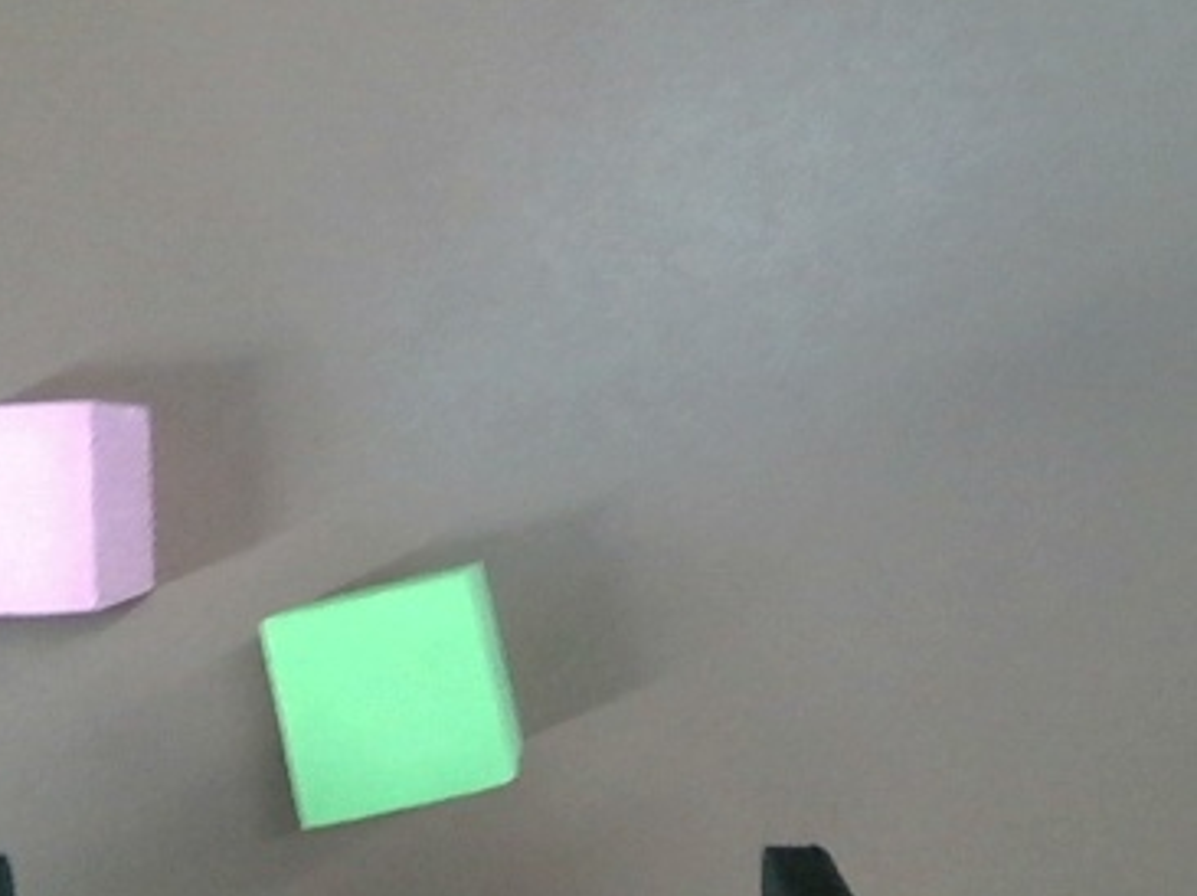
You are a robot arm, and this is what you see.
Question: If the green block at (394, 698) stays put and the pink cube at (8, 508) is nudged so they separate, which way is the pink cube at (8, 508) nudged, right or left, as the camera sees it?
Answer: left

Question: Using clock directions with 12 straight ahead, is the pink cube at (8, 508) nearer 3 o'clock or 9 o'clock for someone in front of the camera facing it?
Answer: 3 o'clock

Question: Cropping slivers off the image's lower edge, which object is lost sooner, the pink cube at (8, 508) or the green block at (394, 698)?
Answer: the green block

